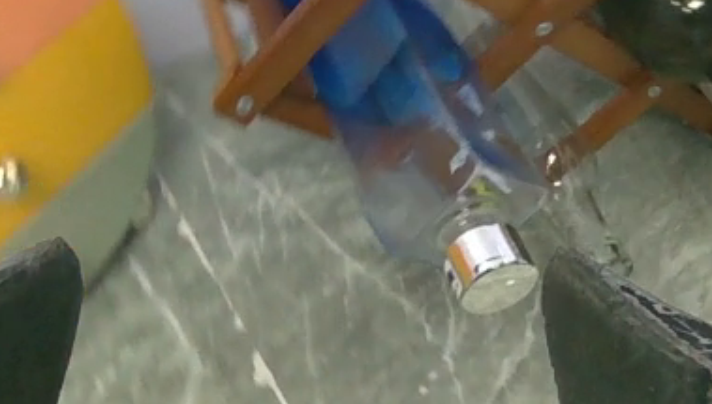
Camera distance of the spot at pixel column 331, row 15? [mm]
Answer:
It's roughly 361 mm from the lens.
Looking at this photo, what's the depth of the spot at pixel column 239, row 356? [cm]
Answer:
About 47.7 cm from the camera.
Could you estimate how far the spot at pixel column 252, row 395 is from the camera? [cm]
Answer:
I'd say 46.0 cm.
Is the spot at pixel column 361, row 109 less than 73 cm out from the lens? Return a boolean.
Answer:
True
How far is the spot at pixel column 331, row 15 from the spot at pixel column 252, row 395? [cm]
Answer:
The distance is about 22.1 cm.
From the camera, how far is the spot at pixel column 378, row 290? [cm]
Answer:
Roughly 49.8 cm.
